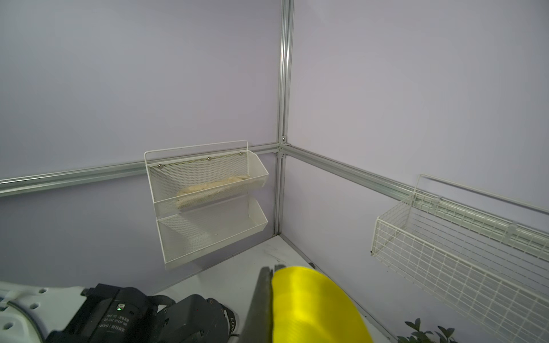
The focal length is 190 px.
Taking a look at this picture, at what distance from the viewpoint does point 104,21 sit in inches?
16.77

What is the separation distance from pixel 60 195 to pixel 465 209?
86.9 cm

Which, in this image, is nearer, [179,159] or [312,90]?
[179,159]

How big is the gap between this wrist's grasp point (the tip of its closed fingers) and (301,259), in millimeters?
742

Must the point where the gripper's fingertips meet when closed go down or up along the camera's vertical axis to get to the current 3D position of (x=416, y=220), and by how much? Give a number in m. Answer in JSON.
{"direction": "down", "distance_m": 0.061}

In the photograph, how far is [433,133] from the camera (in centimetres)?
39.4

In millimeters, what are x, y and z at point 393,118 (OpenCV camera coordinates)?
(287, -107, 452)

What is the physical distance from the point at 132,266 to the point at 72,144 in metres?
0.367

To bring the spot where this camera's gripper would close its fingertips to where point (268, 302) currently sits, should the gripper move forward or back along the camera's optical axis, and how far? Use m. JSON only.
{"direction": "back", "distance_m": 0.025}

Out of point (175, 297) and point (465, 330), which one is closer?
point (465, 330)

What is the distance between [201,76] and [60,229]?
0.512 metres

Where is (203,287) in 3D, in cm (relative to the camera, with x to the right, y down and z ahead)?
(-22.7, 37.9, 64.7)

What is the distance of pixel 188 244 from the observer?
2.086ft

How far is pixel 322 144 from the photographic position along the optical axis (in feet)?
2.108

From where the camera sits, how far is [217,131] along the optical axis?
644 mm

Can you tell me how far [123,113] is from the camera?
48.8 centimetres

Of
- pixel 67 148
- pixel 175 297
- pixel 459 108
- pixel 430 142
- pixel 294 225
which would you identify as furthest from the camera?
pixel 294 225

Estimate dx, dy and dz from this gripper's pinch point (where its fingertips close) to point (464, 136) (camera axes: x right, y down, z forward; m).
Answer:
(0.359, -0.104, 0.262)

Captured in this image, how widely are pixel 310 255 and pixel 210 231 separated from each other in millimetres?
409

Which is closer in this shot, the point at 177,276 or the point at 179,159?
the point at 179,159

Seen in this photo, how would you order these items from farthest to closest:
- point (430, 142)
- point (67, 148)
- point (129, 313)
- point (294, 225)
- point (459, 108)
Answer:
point (294, 225)
point (67, 148)
point (430, 142)
point (459, 108)
point (129, 313)

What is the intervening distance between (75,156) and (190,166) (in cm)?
26.0

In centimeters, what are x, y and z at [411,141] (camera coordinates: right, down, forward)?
(31.4, -5.3, 42.8)

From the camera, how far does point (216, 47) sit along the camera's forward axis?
1.883 feet

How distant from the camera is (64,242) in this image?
48.3 centimetres

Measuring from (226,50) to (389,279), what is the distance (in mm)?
781

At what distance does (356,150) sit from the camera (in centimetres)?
54.4
